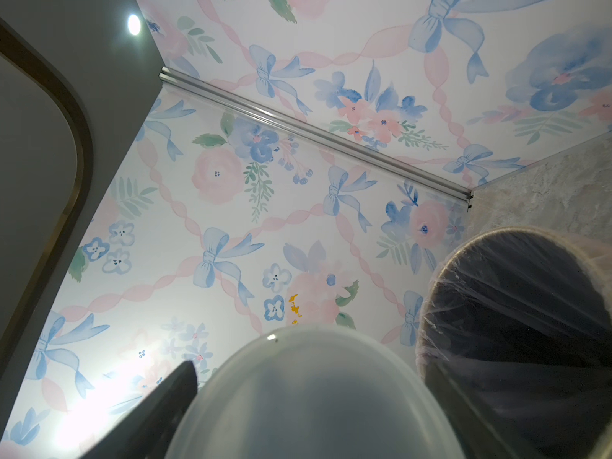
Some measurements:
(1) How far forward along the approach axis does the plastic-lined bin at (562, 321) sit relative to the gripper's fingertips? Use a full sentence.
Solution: The axial distance from the jaws to the plastic-lined bin at (562, 321) is 174 millimetres.
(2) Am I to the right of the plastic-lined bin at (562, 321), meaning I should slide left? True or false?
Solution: false
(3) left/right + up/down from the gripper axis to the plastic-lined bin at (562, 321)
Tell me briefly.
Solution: Shift 296 millimetres to the right and 145 millimetres down.
